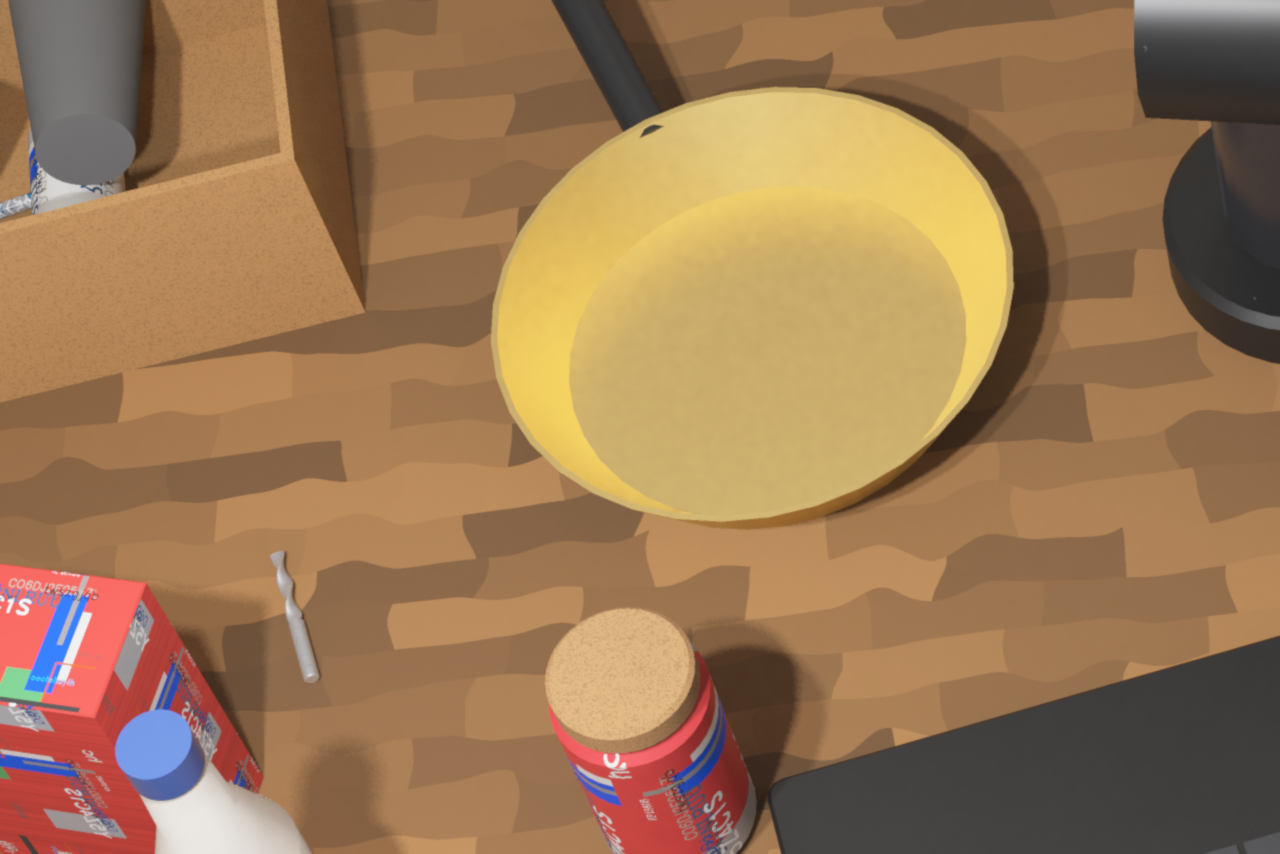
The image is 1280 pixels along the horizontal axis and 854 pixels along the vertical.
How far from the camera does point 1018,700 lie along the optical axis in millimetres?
1667

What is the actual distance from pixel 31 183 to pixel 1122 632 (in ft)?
1.929

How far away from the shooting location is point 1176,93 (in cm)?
160.9

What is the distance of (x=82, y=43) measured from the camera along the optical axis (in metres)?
1.855

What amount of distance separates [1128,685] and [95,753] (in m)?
0.432

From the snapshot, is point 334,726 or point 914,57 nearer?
point 334,726

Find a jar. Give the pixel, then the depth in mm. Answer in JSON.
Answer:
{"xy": [648, 736], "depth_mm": 1555}

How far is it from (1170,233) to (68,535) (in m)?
0.529

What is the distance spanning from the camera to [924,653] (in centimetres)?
169.0

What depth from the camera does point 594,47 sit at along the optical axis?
6.078 feet

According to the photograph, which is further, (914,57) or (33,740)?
(914,57)

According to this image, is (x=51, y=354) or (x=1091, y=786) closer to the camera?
(x=1091, y=786)

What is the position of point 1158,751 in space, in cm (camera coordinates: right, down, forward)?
(21.6, 13.5, 162.5)

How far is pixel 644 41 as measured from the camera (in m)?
1.918

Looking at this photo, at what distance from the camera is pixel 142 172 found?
1.936 m

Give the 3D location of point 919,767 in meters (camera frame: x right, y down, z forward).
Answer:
(0.118, 0.143, 1.645)

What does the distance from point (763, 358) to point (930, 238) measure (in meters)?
0.097

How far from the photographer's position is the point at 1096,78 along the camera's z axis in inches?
72.65
